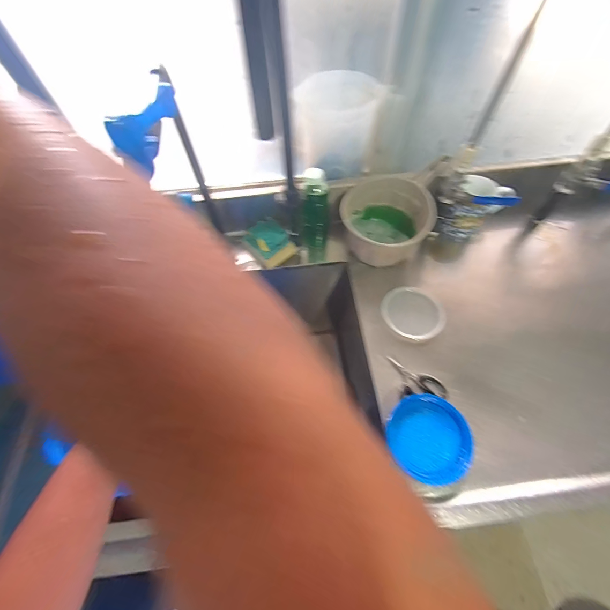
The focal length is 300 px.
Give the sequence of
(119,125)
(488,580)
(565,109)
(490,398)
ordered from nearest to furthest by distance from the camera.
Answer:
(119,125) → (490,398) → (565,109) → (488,580)

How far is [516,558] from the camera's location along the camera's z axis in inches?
40.37

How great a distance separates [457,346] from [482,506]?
0.793 feet

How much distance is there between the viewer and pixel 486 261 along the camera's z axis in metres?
0.77

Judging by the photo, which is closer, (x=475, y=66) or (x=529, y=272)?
(x=475, y=66)

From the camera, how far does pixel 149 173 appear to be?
0.28 m

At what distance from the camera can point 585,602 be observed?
95.9 centimetres

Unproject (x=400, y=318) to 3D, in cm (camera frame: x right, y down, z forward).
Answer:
(18.2, 2.6, 58.4)

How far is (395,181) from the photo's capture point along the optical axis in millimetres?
601

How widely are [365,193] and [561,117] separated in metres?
0.53

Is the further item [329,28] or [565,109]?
[565,109]

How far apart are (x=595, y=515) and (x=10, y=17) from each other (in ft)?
6.38

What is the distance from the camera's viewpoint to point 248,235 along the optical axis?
25.71 inches

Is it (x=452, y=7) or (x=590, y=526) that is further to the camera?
(x=590, y=526)

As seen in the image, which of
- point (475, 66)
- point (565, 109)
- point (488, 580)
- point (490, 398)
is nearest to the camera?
point (490, 398)

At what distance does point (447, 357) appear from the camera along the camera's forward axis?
53.9cm

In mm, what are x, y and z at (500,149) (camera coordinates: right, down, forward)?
(467, -370, 726)

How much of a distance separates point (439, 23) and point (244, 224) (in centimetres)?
51.9

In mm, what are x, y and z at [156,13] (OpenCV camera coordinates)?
(-338, -665, 694)

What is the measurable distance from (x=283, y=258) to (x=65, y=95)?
0.51m

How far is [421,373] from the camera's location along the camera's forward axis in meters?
0.52

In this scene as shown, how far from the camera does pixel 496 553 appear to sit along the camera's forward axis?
1049 mm

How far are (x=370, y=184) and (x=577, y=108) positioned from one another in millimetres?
530
